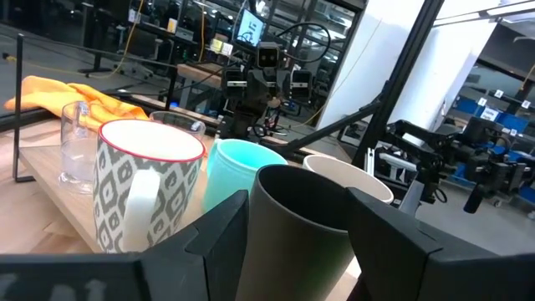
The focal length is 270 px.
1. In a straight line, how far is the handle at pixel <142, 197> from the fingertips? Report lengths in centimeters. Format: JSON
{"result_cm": 12.4}
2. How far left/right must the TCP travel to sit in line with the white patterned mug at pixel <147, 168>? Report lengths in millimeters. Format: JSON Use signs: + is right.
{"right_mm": -98}
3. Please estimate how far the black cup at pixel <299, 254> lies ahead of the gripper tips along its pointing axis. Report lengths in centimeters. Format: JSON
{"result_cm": 1.9}
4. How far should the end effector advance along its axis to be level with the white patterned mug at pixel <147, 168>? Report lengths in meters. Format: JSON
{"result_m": 0.080}
